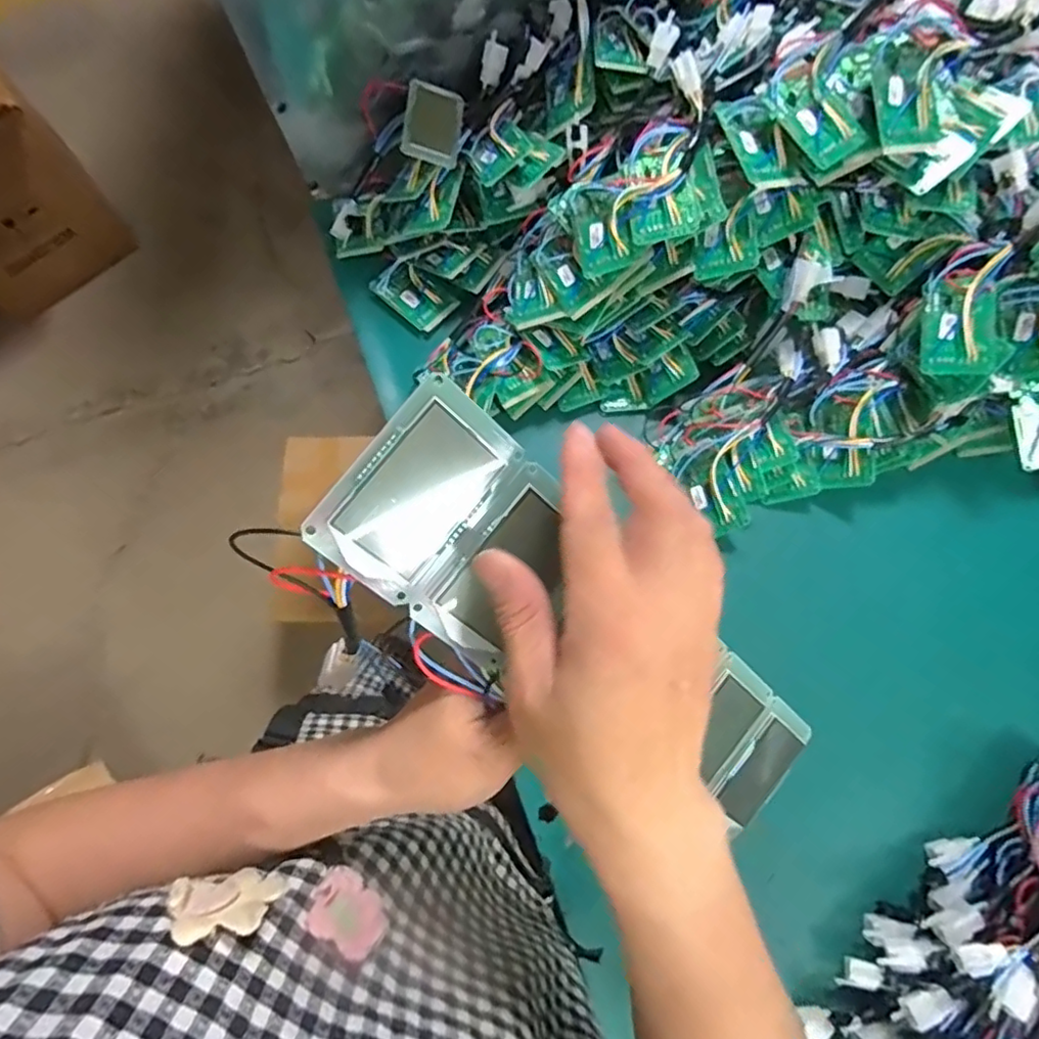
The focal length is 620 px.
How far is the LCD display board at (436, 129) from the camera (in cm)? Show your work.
Edges: (439, 86), (427, 163)
Real span ≈ 6.9 cm
Apparent span = √((439 − 427)² + (163 − 86)²) = 78 px
Depth = focal length × real span / apparent span = 620 × 6.9 / 78 = 54.8 cm
